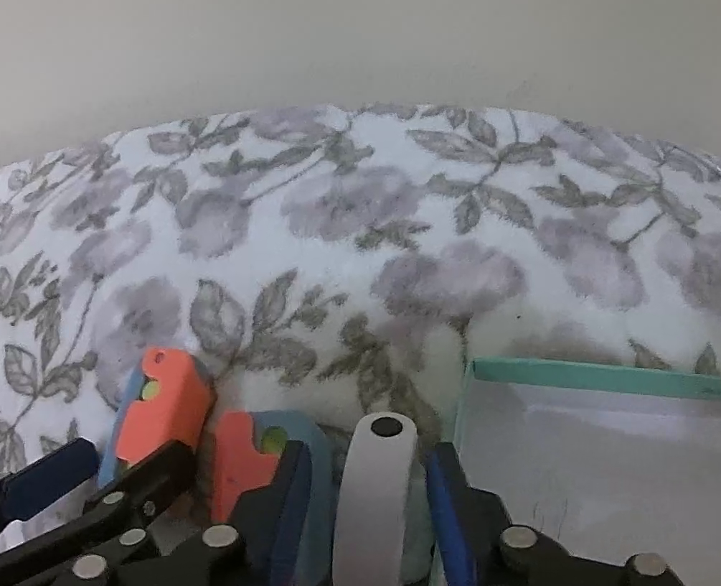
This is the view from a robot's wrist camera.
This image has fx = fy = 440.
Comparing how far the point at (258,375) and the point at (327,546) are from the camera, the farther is the point at (258,375).
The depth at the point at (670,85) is 9.8 inches.
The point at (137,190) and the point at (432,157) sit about 8.1 inches from each other.
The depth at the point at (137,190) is 11.2 inches.
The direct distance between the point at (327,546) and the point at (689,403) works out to 6.1 inches.
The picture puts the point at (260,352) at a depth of 7.6 inches.
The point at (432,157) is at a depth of 10.3 inches.
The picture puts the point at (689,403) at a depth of 5.6 inches.
